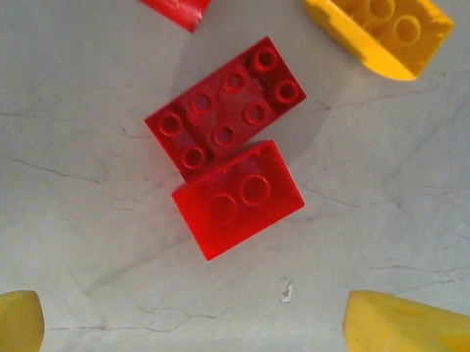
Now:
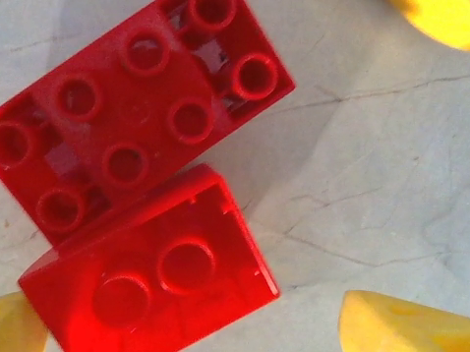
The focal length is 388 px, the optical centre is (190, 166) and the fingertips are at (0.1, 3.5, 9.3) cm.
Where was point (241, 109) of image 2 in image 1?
[280, 108]
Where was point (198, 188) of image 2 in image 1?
[261, 146]
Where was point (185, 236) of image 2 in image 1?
[254, 174]
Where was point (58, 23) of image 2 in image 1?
[177, 68]
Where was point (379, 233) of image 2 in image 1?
[357, 186]
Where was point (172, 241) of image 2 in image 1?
[247, 176]
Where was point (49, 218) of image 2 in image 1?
[188, 162]
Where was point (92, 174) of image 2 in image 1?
[207, 141]
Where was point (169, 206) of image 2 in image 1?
[247, 156]
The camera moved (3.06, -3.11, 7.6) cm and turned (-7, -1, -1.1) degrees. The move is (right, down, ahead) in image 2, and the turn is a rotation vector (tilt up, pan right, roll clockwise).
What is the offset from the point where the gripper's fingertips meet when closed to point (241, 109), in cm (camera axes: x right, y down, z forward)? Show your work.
Match in image 1: (280, 108)
Lens distortion: small
Without the rotation = (280, 108) rotated by (7, 1, 1.1) degrees = (291, 60)
Shift in x = 291 - 241 = 50 px
Pixels from centre = 291 - 190 = 101 px
Depth = (focal length * move right - pixels from centre * move ahead) / shift = (388 * 3.06 - 101 * 7.6) / 50 = (1187.28 - 767.6) / 50 = 419.68 / 50 = 8.4 cm
Right of the camera = (x - centre x) * depth / focal length = (241 - 190) * 8.4 / 388 = 1.1 cm
Down from the camera = (y - centre y) * depth / focal length = (109 - 166) * 8.4 / 388 = -1.2 cm
Offset = (right, down, depth) - fingertips = (1.1, -1.2, 8.4) - (0.1, 3.5, 9.3) = (1.0, -4.7, -0.9) cm
Between the fingers? no
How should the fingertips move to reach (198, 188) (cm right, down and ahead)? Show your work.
Match in image 1: (261, 146)
Lens distortion: small
Without the rotation = (261, 146) rotated by (7, 1, 1.1) degrees = (270, 99)
Shift in y = 99 - 188 = -89 px
Pixels from centre = 99 - 166 = -67 px
Depth = (focal length * move down - pixels from centre * move ahead) / shift = (388 * (-3.11) - (-67) * 7.6) / (-89) = (-1206.68 - (-509.2)) / (-89) = -697.48 / (-89) = 7.8 cm
Right of the camera = (x - centre x) * depth / focal length = (198 - 190) * 7.8 / 388 = 0.2 cm
Down from the camera = (y - centre y) * depth / focal length = (188 - 166) * 7.8 / 388 = 0.4 cm
Offset = (right, down, depth) - fingertips = (0.2, 0.4, 7.8) - (0.1, 3.5, 9.3) = (0.1, -3.1, -1.5) cm
Between the fingers? no
